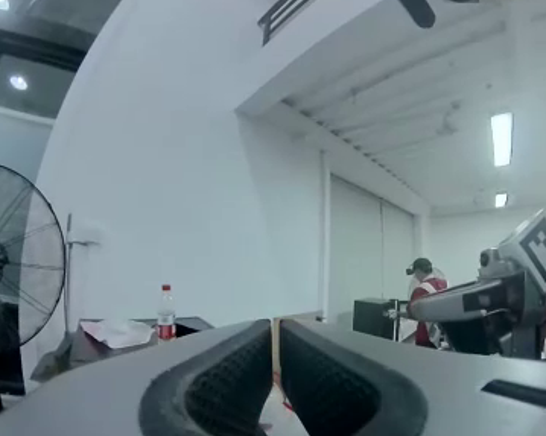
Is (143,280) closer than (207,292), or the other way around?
(143,280)

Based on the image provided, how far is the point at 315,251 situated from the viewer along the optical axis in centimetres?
220.3

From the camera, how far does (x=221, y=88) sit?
66.43 inches

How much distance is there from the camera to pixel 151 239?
50.84 inches

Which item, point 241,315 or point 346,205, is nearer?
point 241,315

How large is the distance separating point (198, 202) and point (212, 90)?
0.92 meters

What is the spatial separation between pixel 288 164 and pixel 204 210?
0.94m

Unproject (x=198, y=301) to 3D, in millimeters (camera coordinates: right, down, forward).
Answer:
(-490, 553, 1433)

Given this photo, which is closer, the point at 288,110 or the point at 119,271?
the point at 119,271

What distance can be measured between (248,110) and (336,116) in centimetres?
92.6

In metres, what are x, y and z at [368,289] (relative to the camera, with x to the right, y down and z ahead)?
(1.346, 1.020, 3.030)

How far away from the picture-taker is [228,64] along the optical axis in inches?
68.95

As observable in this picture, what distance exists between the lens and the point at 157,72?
135.6 centimetres

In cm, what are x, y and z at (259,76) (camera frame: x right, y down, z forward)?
(-10.6, -105.9, 154.4)

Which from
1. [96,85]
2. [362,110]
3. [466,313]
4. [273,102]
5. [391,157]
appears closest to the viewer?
[466,313]

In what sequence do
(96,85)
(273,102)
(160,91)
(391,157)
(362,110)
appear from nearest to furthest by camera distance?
(96,85)
(160,91)
(273,102)
(362,110)
(391,157)

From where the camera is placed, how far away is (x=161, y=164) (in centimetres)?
136.3

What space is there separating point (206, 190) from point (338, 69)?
1.37 m

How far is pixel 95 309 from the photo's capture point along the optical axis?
3.408 ft

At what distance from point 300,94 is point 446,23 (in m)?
1.27

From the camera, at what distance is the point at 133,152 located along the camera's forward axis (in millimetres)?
1251

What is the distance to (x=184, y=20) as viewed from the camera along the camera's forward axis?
149.4 cm

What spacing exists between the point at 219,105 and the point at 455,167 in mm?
3208
